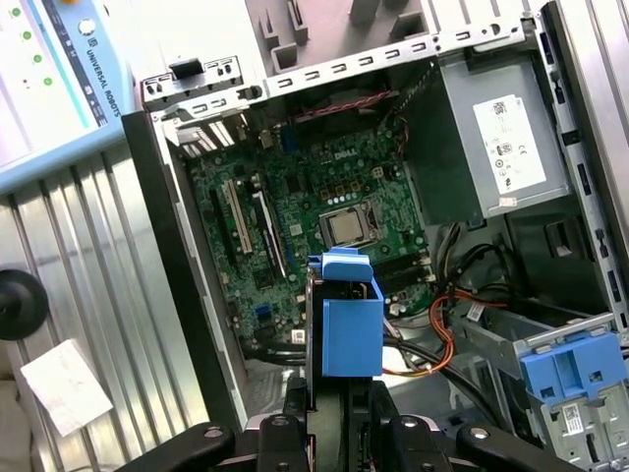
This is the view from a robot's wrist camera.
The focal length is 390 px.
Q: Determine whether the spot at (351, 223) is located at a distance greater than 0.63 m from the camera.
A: No.
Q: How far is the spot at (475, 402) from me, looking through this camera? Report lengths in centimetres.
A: About 35.9 cm.
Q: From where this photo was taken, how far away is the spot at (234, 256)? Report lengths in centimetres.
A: About 44.6 cm.
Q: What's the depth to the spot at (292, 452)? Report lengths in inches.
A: About 3.7 in.
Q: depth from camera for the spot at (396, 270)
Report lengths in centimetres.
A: About 45.7 cm.
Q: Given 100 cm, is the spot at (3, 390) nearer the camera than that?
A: Yes.
